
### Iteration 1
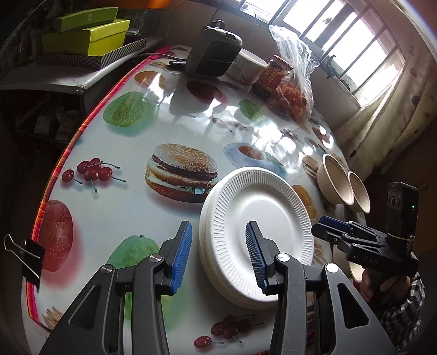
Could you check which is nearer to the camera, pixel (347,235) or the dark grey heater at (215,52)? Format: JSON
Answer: {"answer": "pixel (347,235)"}
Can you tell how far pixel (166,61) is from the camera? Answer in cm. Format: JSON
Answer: {"answer_cm": 33.1}
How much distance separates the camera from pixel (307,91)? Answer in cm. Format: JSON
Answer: {"answer_cm": 43.8}
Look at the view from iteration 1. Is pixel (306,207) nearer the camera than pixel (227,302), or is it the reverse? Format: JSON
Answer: {"answer": "pixel (227,302)"}

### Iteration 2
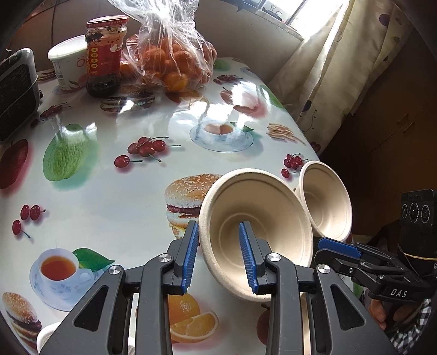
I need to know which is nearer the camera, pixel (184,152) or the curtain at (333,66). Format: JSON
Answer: {"answer": "pixel (184,152)"}
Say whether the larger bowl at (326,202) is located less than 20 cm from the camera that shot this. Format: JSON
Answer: {"answer": false}

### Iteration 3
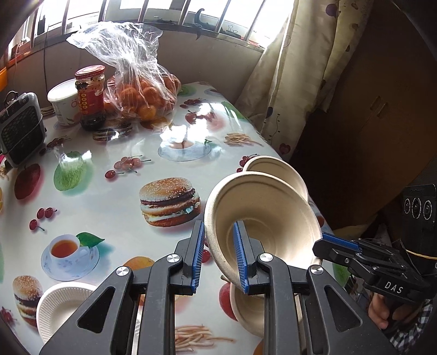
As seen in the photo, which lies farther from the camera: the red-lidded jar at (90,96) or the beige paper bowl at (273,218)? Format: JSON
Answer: {"answer": "red-lidded jar"}
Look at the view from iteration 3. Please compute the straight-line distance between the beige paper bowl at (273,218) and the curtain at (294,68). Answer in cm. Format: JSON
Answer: {"answer_cm": 48.9}
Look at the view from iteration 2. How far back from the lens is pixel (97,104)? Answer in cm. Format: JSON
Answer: {"answer_cm": 19.0}
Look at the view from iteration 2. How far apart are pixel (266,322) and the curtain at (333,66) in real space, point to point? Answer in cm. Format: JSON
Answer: {"answer_cm": 59.1}
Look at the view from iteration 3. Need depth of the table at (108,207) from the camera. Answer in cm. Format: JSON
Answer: {"answer_cm": 20.7}
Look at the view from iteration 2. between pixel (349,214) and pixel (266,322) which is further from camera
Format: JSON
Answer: {"answer": "pixel (349,214)"}
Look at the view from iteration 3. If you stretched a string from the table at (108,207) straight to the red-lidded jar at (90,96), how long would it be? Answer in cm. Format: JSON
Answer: {"answer_cm": 22.0}
